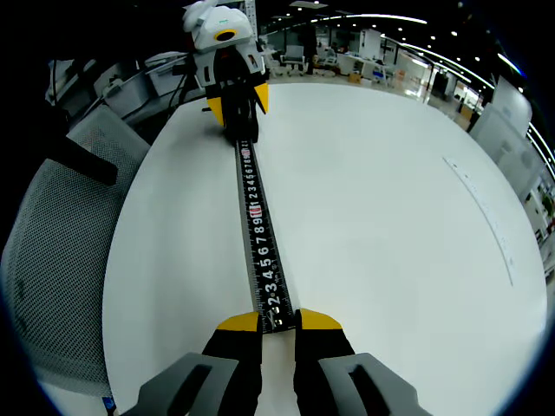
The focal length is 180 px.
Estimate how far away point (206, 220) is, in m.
0.175
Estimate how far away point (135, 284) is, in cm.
13.5
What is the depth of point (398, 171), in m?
0.209
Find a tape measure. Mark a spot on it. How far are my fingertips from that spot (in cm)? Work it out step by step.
Where the fingertips would meet: pixel (284, 304), depth ≈ 12.5 cm
Tape measure: pixel (269, 285), depth ≈ 12.6 cm
Ahead = object depth − fingertip depth = 12.6 − 12.5 = 0.1 cm
Right of the fingertips ≈ -1.1 cm
Down from the fingertips ≈ -1.6 cm
Distance = √(ahead² + right² + down²) = √(0.1² + (-1.1)² + (-1.6)²) = 1.9 cm
